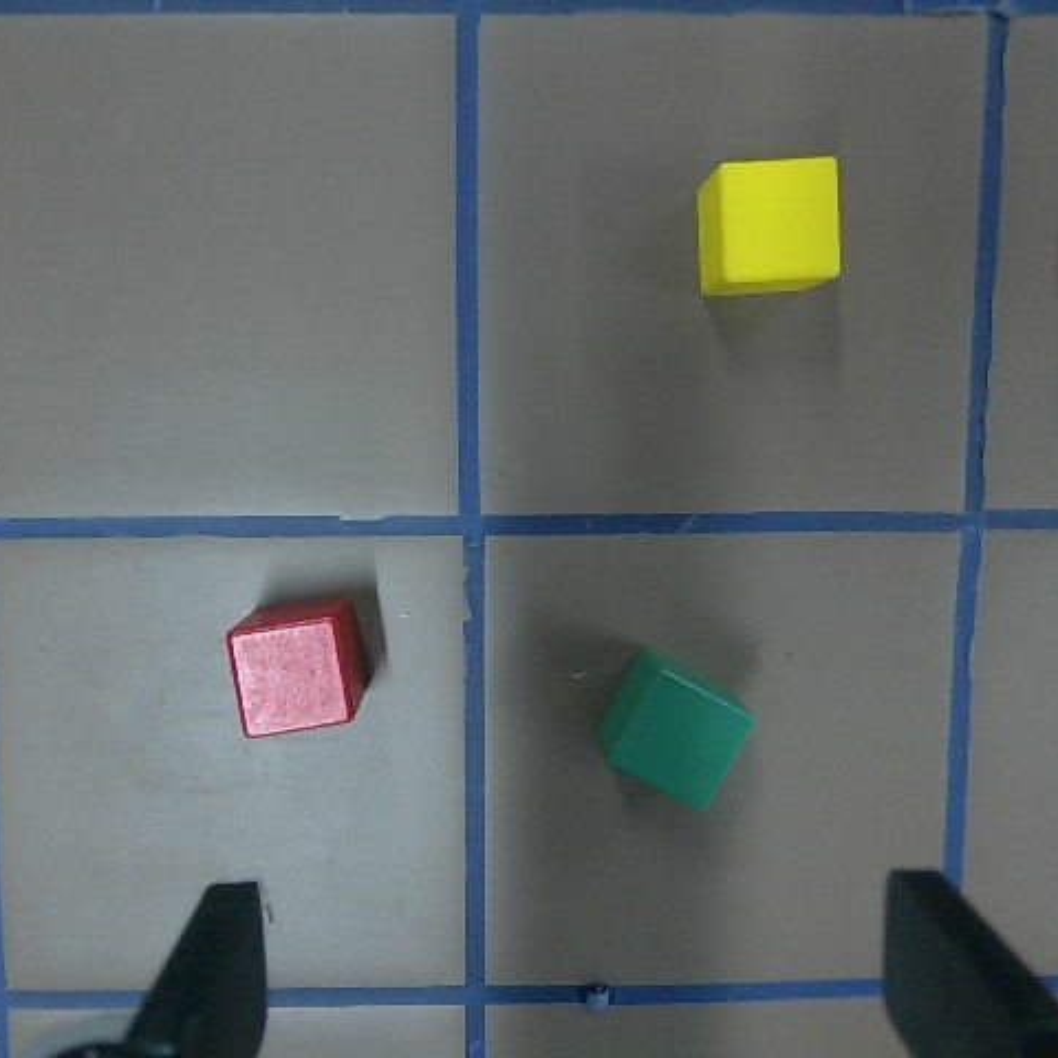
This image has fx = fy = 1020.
Quick one: tapping the yellow block at (768, 214) to move it nearer the red block at (296, 655). left or right side, as seen in the image?
right

Which vertical edge of the frame is not the closest one to the red block at (296, 655), right or left?
right

Panning which way, left or right, would be sensible if you want the yellow block at (768, 214) centred in the shot?
right

